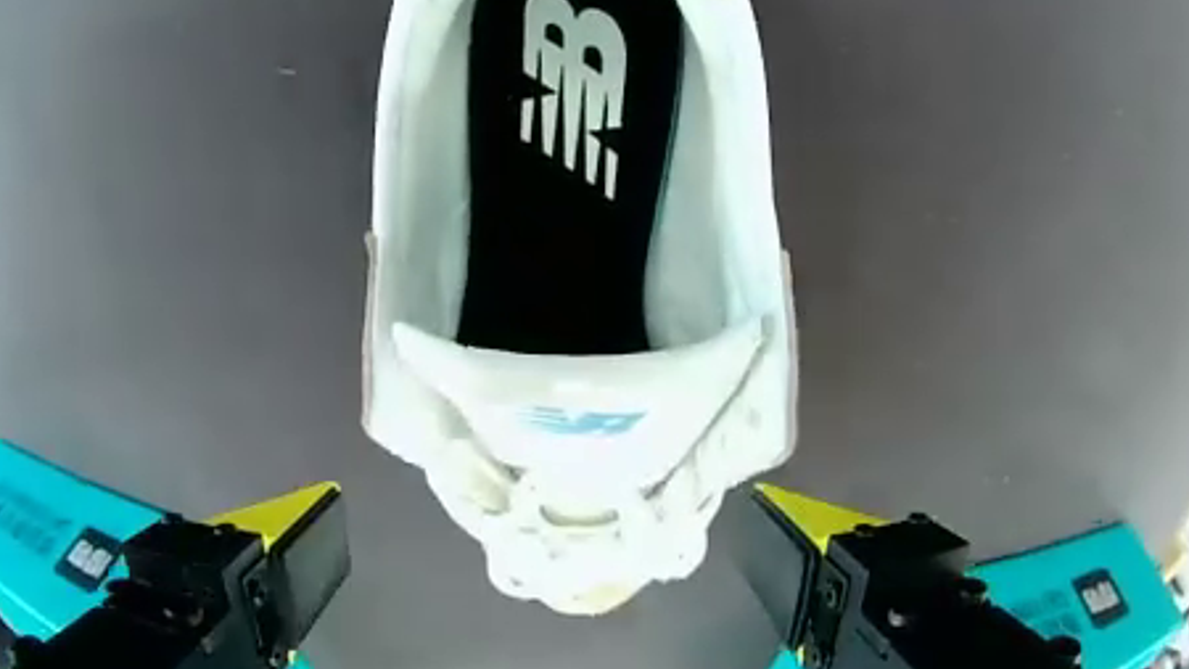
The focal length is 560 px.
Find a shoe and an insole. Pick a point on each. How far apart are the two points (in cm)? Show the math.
Shoe: pixel (519, 70), depth: about 14.7 cm
Insole: pixel (579, 25), depth: about 13.9 cm
Gap in the image plane: about 2.0 cm
Depth gap = 14.7 - 13.9 = 0.8 cm
Straight-line distance = sqrt(gap in the image plane^2 + depth gap^2) = sqrt(2.0^2 + 0.8^2) = 2.2 cm
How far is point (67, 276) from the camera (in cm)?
25.0
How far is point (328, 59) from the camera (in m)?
0.190
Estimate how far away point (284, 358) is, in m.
0.251
